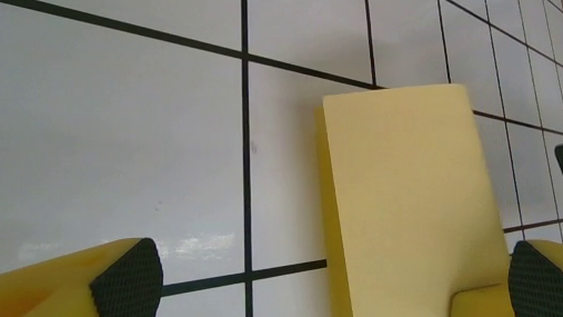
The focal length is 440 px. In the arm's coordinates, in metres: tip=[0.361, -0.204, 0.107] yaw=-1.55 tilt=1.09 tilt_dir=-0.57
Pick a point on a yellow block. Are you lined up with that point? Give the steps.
Yellow block: at (415, 235)
Where the gripper would land if lowered vertically: (136, 261)
Error right in the image ≈ 0.118 m
Error up in the image ≈ 0.014 m
Image right, in the arm's axes = (cos(yaw), sin(yaw)) = (cos(-1.55), sin(-1.55)) = (0.021, -1.000)
Image up, in the arm's axes = (-sin(yaw), cos(yaw)) = (1.000, 0.021)
Move = error right × image right + error up × image up = 0.118 × (0.021, -1.000) + 0.014 × (1.000, 0.021) = (0.016, -0.118) m
New position = tip + move = (0.361, -0.204) + (0.016, -0.118) = (0.377, -0.322) m
Length of the move = √(0.016² + (-0.118)²) = 0.119 m
Lined up (within 0.02 m)? 0.119 ≥ 0.02, so no
